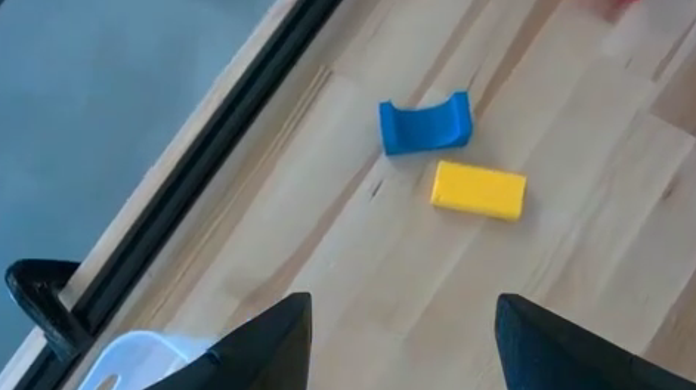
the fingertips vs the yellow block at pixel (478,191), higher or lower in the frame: lower
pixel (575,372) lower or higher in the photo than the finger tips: lower
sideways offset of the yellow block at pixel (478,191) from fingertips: 64 millimeters to the right
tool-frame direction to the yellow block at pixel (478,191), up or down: down
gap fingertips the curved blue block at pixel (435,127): 252 millimeters
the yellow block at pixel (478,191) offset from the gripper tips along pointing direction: 222 millimeters
